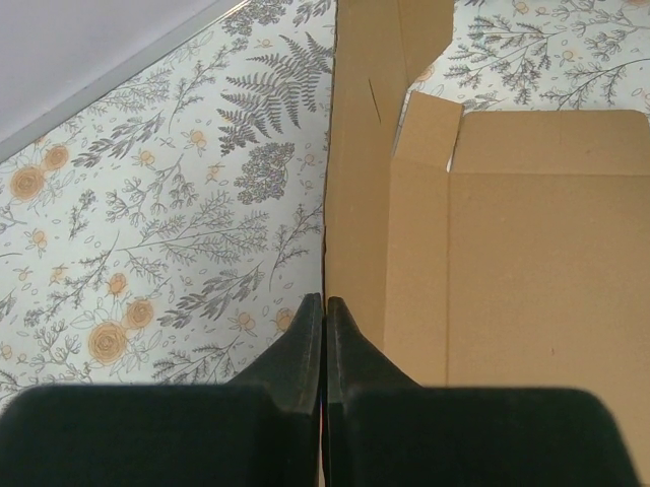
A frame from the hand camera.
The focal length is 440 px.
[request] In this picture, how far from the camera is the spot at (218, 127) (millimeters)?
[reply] 449 mm
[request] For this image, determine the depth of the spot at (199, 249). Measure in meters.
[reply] 0.422 m
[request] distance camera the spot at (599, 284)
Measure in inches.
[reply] 14.0 in
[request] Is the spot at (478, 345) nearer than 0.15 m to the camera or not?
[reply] no
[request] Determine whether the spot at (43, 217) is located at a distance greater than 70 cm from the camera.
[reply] no
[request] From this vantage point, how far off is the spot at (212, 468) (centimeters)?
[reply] 3.0 cm
